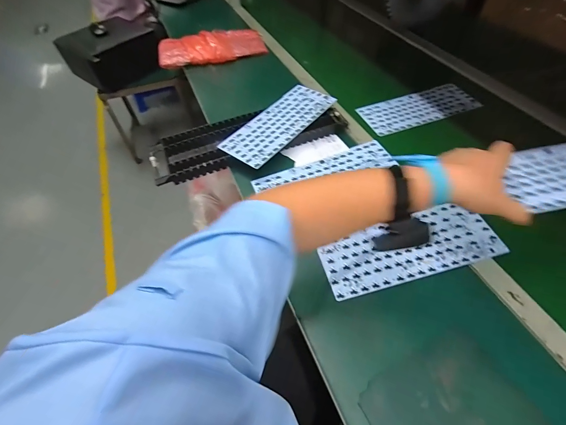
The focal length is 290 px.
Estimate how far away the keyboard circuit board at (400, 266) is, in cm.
49.7
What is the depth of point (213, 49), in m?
0.923
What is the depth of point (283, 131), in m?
0.679
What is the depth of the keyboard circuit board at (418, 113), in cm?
75.5
